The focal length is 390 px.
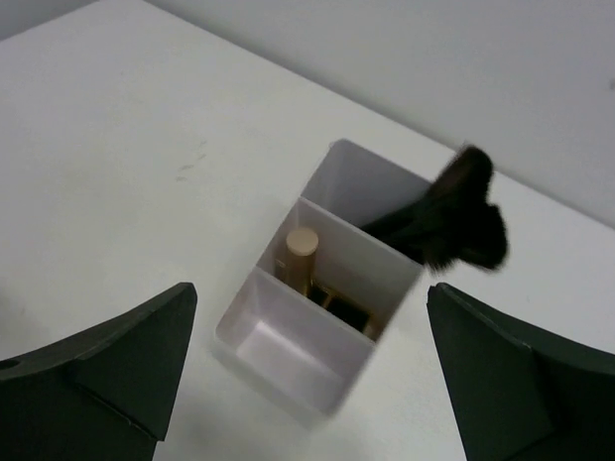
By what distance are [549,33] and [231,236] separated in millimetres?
338

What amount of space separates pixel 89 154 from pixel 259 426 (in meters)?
0.329

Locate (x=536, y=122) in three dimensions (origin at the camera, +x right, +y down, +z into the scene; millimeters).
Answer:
(234, -111, 392)

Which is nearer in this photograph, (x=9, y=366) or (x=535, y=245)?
(x=9, y=366)

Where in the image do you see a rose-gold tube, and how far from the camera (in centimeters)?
[300,254], 25.7 centimeters

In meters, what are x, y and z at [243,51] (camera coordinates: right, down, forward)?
(-0.089, -0.250, 0.548)

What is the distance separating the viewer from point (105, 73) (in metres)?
0.500

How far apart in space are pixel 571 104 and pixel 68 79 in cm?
56.4

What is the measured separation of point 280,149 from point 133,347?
36.6cm

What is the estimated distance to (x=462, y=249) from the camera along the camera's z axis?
0.202m

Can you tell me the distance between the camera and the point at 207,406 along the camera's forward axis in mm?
285

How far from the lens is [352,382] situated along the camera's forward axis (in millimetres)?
262

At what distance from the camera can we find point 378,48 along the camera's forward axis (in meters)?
0.445

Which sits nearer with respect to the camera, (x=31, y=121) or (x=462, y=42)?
(x=462, y=42)

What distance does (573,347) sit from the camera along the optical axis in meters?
0.083

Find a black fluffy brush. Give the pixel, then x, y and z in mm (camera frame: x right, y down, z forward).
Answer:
[450,217], at (76, -7, 205)

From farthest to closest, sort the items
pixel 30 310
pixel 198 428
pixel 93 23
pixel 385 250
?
pixel 93 23 > pixel 30 310 > pixel 198 428 > pixel 385 250

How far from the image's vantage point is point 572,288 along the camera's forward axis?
36.4 centimetres

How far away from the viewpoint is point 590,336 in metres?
0.336
